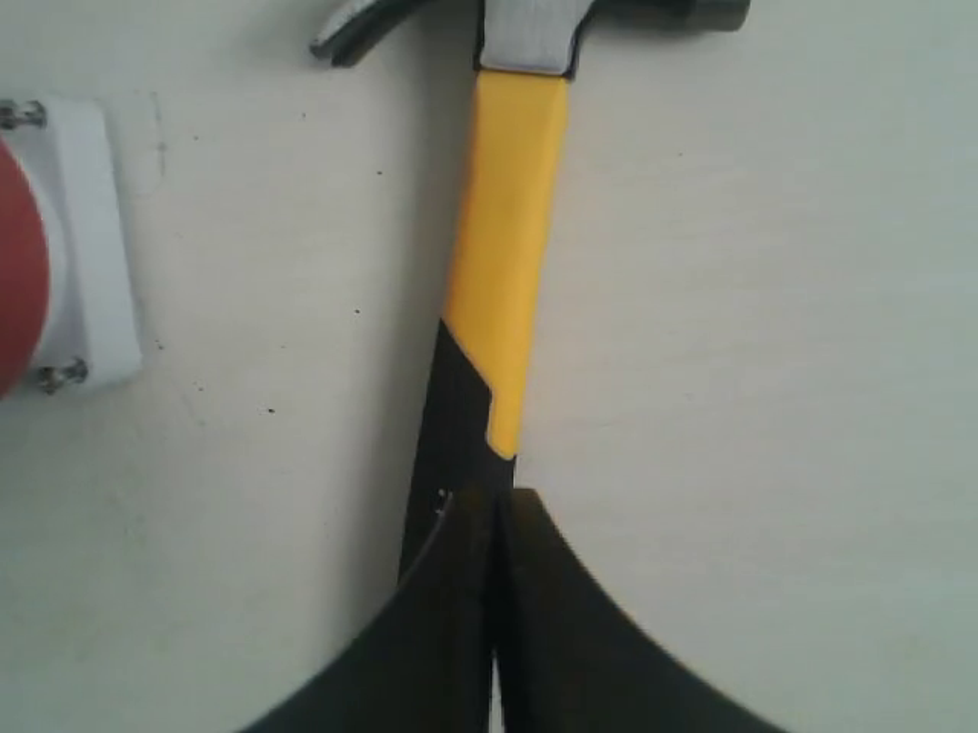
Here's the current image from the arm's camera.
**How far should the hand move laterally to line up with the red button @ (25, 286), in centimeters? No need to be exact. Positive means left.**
12

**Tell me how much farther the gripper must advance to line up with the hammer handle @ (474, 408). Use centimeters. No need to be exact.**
9

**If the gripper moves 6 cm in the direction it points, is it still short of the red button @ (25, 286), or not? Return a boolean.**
true

